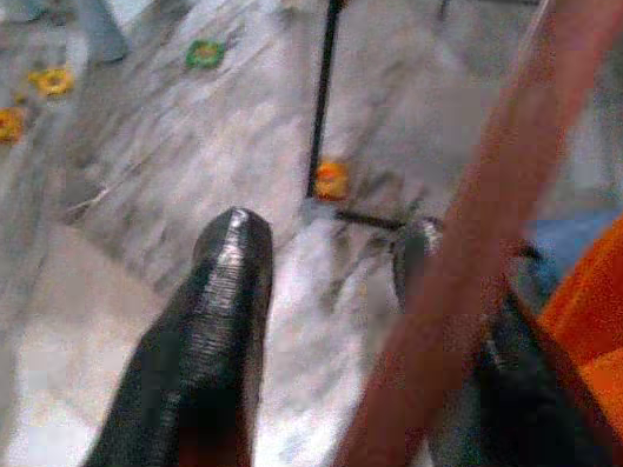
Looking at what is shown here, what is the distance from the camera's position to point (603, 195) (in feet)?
2.907

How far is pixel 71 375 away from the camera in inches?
28.39

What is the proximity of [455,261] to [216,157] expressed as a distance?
0.862 meters

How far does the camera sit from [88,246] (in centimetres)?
81.3

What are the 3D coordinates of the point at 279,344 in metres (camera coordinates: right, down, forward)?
(-0.050, 0.172, 0.749)

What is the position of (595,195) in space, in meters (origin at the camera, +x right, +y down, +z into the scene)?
(0.517, -0.069, 0.886)

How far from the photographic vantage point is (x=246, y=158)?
0.894m

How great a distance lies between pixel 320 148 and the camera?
72.4 centimetres

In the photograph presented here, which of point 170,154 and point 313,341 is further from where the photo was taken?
point 170,154

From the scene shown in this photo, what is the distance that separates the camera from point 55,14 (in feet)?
3.443

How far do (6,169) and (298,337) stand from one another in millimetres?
631

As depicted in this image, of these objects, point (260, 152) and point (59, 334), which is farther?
point (260, 152)

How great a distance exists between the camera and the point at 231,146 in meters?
0.906

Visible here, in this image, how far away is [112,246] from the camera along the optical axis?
0.814m

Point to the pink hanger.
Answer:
(492, 208)

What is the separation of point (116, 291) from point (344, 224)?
40.2cm

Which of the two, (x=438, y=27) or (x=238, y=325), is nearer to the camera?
(x=238, y=325)

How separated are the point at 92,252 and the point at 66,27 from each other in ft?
1.873
